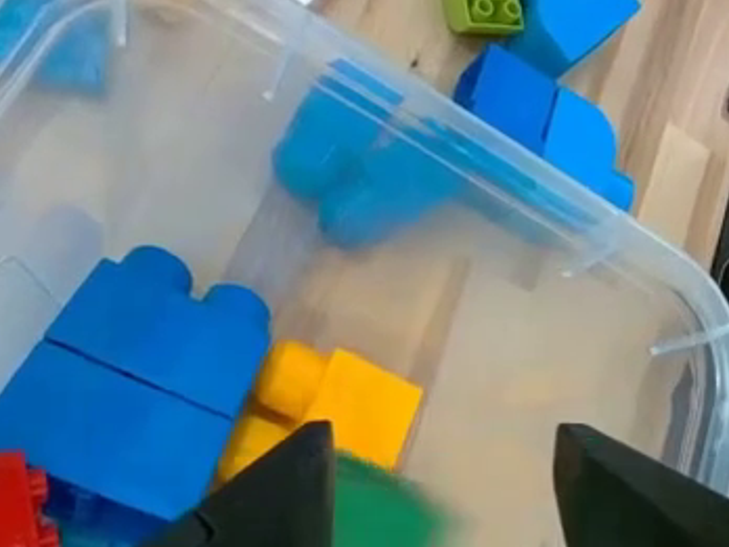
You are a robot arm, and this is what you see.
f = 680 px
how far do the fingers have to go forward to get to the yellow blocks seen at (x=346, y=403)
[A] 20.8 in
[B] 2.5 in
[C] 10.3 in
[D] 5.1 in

D

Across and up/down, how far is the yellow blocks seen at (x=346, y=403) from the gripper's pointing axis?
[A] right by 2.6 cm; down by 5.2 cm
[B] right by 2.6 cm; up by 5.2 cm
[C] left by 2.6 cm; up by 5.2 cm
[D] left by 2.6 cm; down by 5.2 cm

D

